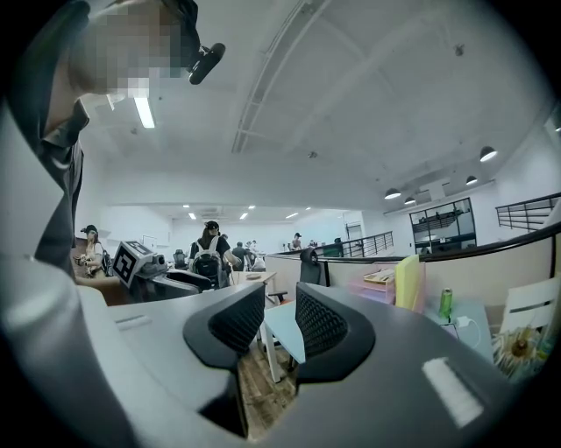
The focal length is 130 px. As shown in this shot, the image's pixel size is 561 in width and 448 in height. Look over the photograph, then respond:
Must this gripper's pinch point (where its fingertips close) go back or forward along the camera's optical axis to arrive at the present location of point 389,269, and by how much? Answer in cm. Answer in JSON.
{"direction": "forward", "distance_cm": 53.4}

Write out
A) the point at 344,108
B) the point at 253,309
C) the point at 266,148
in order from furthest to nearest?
the point at 266,148 → the point at 344,108 → the point at 253,309

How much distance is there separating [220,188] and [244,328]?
3009 mm

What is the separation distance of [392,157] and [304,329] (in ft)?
17.434

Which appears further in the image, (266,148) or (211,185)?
(266,148)

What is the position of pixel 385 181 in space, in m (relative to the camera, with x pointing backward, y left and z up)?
(-4.806, -4.511, 1.592)

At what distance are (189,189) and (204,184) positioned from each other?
33.2 centimetres

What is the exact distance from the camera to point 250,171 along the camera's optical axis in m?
3.044

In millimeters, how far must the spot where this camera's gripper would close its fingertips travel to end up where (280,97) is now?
2760

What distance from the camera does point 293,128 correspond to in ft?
8.328

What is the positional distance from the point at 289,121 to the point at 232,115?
1.141 metres

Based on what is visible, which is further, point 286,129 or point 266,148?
point 266,148

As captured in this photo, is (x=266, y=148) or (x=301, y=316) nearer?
(x=301, y=316)

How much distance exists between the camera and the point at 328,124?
248.8 centimetres

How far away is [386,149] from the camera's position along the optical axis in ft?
10.116

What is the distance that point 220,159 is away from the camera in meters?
2.785

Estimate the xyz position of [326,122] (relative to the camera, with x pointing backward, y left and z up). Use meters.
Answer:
(-2.449, -0.974, 2.089)

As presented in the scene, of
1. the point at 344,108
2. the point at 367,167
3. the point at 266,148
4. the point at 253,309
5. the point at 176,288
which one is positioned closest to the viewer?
the point at 253,309

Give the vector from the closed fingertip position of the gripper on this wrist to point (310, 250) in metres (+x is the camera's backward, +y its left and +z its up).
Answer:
(-1.213, -0.302, -0.286)

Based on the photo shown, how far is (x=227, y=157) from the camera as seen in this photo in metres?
2.851

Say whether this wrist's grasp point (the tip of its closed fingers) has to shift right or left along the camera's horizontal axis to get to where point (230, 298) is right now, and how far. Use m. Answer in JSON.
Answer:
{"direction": "left", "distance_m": 0.025}

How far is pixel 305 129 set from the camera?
8.402 feet

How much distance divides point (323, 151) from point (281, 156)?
3.798 feet

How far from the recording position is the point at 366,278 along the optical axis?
1.935 feet

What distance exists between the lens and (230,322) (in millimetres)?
61

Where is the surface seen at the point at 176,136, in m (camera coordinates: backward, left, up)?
(-2.051, 2.206, 1.716)

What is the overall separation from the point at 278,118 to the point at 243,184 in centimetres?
160.4
